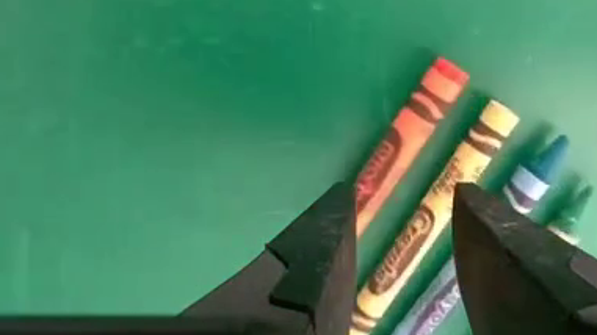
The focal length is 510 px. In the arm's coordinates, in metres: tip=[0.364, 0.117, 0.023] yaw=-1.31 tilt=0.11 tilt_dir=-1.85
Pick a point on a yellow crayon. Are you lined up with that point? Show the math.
Yellow crayon: at (434, 223)
Where the gripper would land: (403, 168)
Gap right in the image ~ 0.009 m
Gap up in the image ~ -0.016 m
Image right, in the arm's axes = (cos(yaw), sin(yaw)) = (cos(-1.31), sin(-1.31)) = (0.258, -0.966)
Image up, in the arm's axes = (-sin(yaw), cos(yaw)) = (0.966, 0.258)
Move = gap right * image right + gap up * image up = 0.009 * (0.258, -0.966) + (-0.016) * (0.966, 0.258) = (-0.013, -0.013) m
Goal = tip + move = (0.364, 0.117) + (-0.013, -0.013) = (0.351, 0.104) m
Distance to move = sqrt((-0.013)**2 + (-0.013)**2) = 0.018 m
Lined up (within 0.02 m)? 0.018 < 0.02, so yes
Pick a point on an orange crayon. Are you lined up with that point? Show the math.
Orange crayon: at (401, 152)
Where the gripper would land: (403, 168)
Gap right in the image ~ 0.000 m
Gap up in the image ~ 0.004 m
Image right, in the arm's axes = (cos(yaw), sin(yaw)) = (cos(-1.31), sin(-1.31)) = (0.258, -0.966)
Image up, in the arm's axes = (-sin(yaw), cos(yaw)) = (0.966, 0.258)
Move = gap right * image right + gap up * image up = 0.000 * (0.258, -0.966) + 0.004 * (0.966, 0.258) = (0.004, 0.001) m
Goal = tip + move = (0.364, 0.117) + (0.004, 0.001) = (0.368, 0.118) m
Distance to move = sqrt(0.004**2 + 0.001**2) = 0.004 m
Lined up (within 0.02 m)? 0.004 < 0.02, so yes
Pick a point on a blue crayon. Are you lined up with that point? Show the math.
Blue crayon: at (431, 312)
Where the gripper would land: (403, 168)
Gap right in the image ~ 0.010 m
Gap up in the image ~ -0.046 m
Image right, in the arm's axes = (cos(yaw), sin(yaw)) = (cos(-1.31), sin(-1.31)) = (0.258, -0.966)
Image up, in the arm's axes = (-sin(yaw), cos(yaw)) = (0.966, 0.258)
Move = gap right * image right + gap up * image up = 0.010 * (0.258, -0.966) + (-0.046) * (0.966, 0.258) = (-0.042, -0.022) m
Goal = tip + move = (0.364, 0.117) + (-0.042, -0.022) = (0.322, 0.095) m
Distance to move = sqrt((-0.042)**2 + (-0.022)**2) = 0.047 m
Lined up (within 0.02 m)? 0.047 >= 0.02, so no
